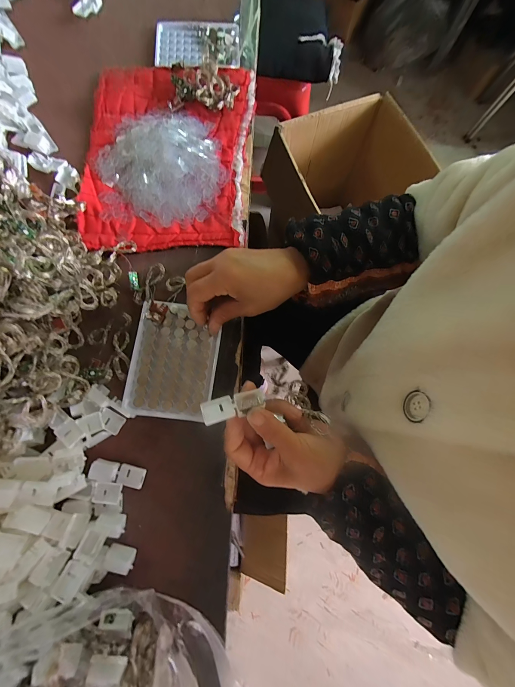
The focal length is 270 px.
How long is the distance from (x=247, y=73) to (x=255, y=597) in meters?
1.322

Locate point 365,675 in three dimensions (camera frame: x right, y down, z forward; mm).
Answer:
(335, 1030, 832)

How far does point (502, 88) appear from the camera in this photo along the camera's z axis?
1.323m

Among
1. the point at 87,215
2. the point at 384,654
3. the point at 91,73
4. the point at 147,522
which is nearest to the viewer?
the point at 147,522

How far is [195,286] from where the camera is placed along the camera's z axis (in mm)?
265

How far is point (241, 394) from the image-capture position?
241 mm

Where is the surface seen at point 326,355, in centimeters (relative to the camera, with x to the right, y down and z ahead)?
(11.5, 2.0, 44.5)

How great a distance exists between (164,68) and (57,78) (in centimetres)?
16.2

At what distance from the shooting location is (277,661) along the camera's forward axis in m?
0.837

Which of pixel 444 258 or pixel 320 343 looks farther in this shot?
pixel 320 343

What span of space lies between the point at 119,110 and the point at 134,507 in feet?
1.718

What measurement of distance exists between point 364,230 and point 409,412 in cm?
18.4

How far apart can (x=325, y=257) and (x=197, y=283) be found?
128mm

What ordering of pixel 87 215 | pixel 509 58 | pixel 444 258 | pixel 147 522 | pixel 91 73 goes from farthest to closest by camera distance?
pixel 509 58
pixel 91 73
pixel 87 215
pixel 147 522
pixel 444 258

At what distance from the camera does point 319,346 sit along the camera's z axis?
17.87 inches

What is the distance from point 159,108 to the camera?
15.52 inches

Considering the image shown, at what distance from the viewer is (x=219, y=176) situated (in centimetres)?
37.0

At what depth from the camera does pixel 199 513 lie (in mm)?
283

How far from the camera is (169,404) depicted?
29.4cm

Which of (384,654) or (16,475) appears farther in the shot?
(384,654)

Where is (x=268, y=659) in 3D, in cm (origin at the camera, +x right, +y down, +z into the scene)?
(3.6, 98.7, 83.8)

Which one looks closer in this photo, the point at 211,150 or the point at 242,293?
the point at 242,293

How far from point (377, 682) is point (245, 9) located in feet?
5.603
